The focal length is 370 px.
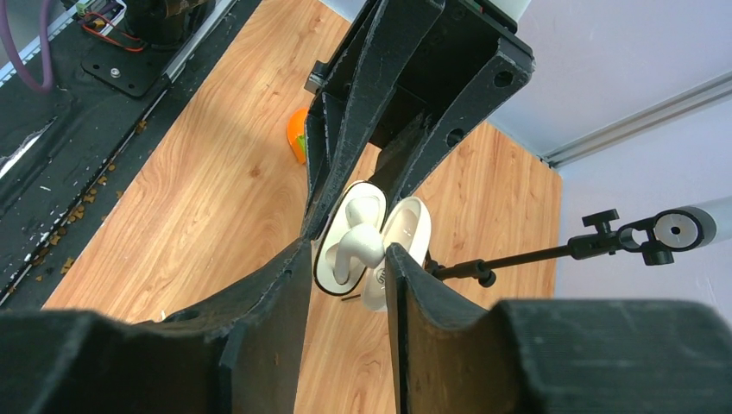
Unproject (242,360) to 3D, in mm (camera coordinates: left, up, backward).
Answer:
(22, -29, -68)

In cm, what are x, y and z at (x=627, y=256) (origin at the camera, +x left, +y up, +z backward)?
(-45.2, -8.8, -62.4)

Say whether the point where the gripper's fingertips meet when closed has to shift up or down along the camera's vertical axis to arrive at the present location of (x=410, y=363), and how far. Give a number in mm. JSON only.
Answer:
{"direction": "down", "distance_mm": 17}

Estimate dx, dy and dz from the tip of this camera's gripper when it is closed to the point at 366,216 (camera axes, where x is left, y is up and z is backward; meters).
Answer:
(-0.008, 0.013, -0.007)

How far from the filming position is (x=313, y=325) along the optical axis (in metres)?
0.47

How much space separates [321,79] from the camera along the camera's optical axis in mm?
204

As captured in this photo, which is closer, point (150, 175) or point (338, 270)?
point (338, 270)

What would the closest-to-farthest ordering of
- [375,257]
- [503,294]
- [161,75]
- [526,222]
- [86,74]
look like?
1. [375,257]
2. [86,74]
3. [161,75]
4. [503,294]
5. [526,222]

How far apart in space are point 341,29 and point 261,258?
42.3 cm

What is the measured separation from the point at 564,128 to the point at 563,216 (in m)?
0.19

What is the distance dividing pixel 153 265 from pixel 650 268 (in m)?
0.71

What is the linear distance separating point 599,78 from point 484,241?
369 mm

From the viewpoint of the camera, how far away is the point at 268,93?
21.16 inches

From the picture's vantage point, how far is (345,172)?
0.552 feet

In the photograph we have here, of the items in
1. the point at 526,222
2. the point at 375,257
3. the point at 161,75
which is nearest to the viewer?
the point at 375,257

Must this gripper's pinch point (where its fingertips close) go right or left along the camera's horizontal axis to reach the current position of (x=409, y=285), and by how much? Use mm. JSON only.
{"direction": "right", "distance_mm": 18}

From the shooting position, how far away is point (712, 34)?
1.843ft

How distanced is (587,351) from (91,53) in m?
0.56

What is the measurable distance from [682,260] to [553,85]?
372 millimetres

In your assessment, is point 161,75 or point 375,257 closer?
point 375,257

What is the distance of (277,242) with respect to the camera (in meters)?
0.48

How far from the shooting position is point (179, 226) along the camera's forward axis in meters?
0.43

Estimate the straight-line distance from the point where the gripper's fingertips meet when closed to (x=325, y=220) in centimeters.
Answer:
3.0

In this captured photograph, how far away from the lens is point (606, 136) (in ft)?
2.49

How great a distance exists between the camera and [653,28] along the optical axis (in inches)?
22.78

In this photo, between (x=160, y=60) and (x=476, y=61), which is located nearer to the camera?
(x=476, y=61)

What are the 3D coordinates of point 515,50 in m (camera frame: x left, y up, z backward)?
(-0.064, 0.065, -0.155)
